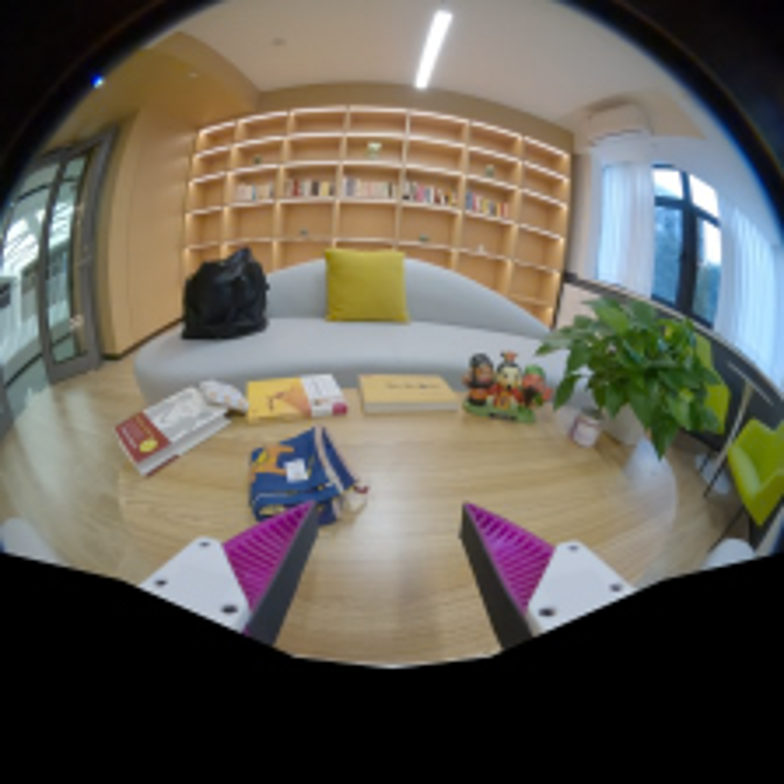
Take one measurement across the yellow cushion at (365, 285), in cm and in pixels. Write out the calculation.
Physical size: about 37.5 cm
Endpoints: (327, 285), (404, 285)
Size in pixels = 404 - 327 = 77 px
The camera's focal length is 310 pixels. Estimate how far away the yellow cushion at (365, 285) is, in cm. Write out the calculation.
Distance = focal length * physical size / size in pixels = 310 * 37.5 / 77 = 151.0 cm
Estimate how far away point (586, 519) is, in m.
0.39
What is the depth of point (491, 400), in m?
0.68
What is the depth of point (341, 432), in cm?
55.1
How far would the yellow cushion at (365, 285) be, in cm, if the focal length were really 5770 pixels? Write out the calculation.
Distance = focal length * physical size / size in pixels = 5770 * 37.5 / 77 = 2810.1 cm
